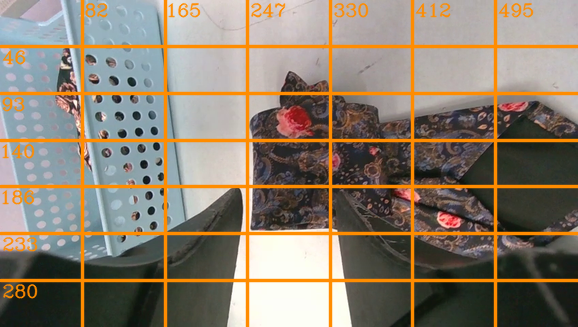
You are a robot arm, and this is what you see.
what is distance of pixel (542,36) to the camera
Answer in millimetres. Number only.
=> 138
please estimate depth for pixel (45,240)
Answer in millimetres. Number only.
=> 365
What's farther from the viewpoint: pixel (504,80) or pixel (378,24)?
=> pixel (378,24)
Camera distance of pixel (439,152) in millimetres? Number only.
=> 165
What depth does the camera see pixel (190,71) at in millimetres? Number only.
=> 274
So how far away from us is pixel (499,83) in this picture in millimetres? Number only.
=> 150
